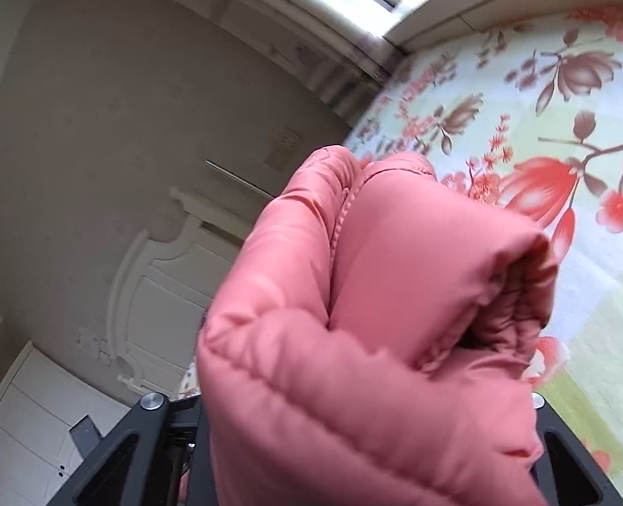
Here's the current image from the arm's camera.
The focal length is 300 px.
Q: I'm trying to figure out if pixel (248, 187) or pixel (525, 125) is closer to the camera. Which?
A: pixel (525, 125)
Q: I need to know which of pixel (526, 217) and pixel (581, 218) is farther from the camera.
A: pixel (526, 217)
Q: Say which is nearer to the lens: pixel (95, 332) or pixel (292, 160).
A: pixel (292, 160)
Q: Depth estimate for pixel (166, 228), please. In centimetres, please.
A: about 129 centimetres
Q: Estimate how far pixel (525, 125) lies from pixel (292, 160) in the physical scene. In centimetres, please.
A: about 111 centimetres
